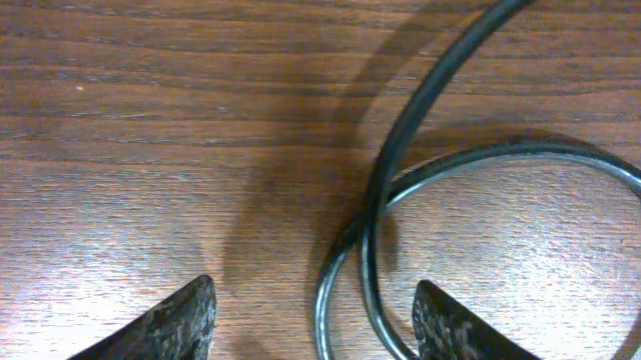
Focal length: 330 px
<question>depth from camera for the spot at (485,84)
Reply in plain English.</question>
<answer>The camera is 9.7 cm from the spot at (485,84).</answer>
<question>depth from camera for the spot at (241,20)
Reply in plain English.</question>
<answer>The spot at (241,20) sits about 8.9 cm away.</answer>
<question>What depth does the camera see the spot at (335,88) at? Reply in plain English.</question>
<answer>Roughly 9.5 cm.</answer>
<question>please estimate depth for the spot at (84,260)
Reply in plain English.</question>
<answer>That's 10.5 cm.</answer>
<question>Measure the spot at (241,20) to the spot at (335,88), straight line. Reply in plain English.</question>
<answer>Close to 3.2 cm.</answer>
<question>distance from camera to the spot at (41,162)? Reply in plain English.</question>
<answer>Roughly 9.6 cm.</answer>
